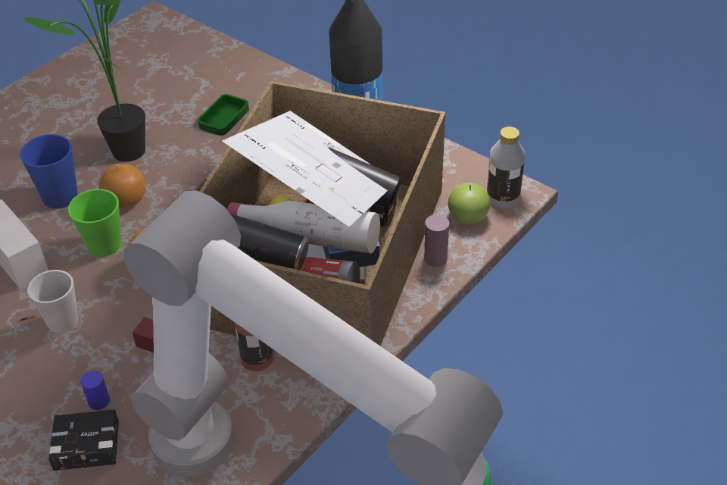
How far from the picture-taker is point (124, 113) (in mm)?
1785

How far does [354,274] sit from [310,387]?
0.174 metres

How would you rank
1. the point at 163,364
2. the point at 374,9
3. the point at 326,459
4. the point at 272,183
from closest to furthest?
the point at 163,364 → the point at 272,183 → the point at 326,459 → the point at 374,9

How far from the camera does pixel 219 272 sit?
1035 mm

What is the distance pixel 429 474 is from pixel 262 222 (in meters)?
0.614

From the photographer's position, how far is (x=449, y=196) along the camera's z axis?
166.3cm

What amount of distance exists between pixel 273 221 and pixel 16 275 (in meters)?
0.420

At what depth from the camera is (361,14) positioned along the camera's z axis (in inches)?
64.22

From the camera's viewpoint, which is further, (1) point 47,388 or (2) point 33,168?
(2) point 33,168

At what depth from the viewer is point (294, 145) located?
1.524 metres

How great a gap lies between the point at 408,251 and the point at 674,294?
143.6cm

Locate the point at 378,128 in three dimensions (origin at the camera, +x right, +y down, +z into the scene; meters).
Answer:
(0.024, -0.189, 1.675)

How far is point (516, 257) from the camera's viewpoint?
286.8cm

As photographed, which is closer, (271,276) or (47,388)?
(271,276)

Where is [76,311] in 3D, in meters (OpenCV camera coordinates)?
(-0.433, 0.103, 1.523)

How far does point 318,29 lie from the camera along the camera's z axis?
371.1cm

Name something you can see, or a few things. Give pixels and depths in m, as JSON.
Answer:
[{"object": "tray", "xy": [223, 114], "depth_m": 1.894}, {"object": "cup", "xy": [101, 231], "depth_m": 1.591}]

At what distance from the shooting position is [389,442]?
1.006 metres
